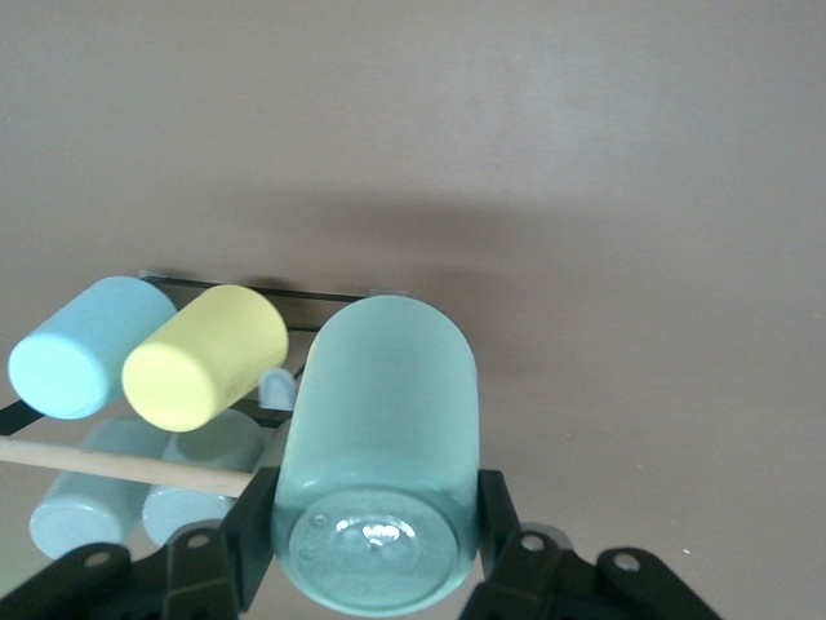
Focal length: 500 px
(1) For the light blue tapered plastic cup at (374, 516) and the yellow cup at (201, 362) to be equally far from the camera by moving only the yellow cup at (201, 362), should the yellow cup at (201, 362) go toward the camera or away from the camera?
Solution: toward the camera
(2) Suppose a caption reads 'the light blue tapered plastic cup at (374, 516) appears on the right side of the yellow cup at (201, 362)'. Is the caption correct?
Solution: yes
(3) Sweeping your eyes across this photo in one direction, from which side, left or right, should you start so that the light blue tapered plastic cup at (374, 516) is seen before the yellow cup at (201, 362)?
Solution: right
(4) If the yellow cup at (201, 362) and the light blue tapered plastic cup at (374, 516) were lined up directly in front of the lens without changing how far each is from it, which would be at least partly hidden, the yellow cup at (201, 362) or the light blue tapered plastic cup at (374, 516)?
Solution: the yellow cup
